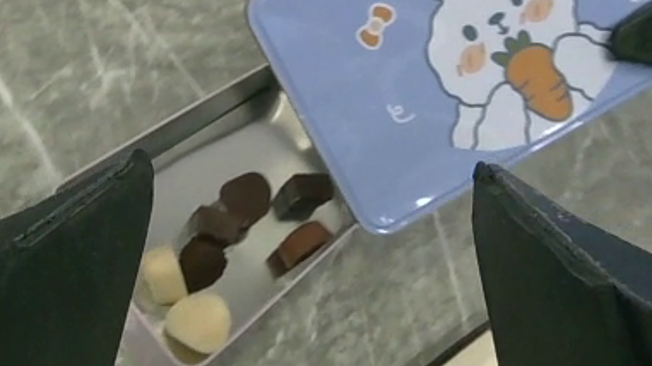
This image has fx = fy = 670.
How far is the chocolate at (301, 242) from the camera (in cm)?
39.8
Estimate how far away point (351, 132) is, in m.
0.272
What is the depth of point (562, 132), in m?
0.285
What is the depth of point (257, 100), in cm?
47.0
